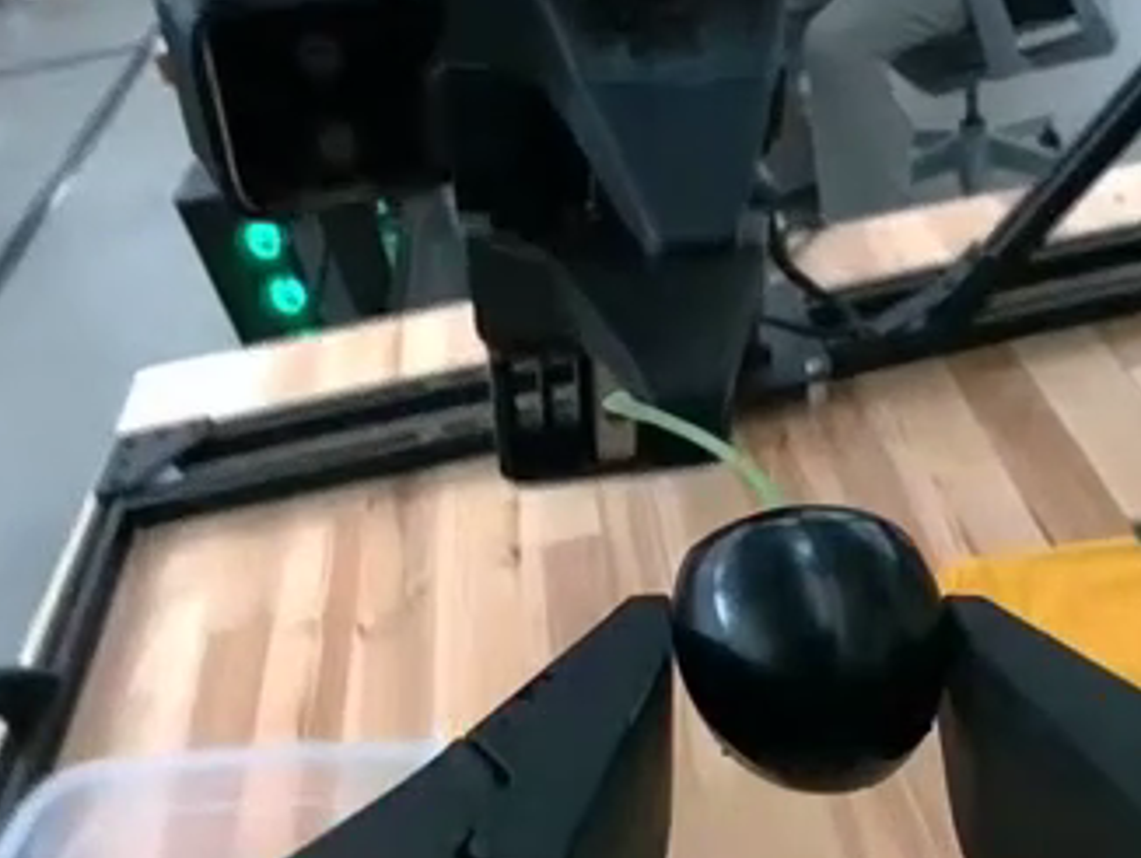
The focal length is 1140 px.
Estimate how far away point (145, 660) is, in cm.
59.2
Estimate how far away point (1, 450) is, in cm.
239.5
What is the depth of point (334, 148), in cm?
22.8
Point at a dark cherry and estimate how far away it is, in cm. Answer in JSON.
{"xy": [810, 618], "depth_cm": 9.3}
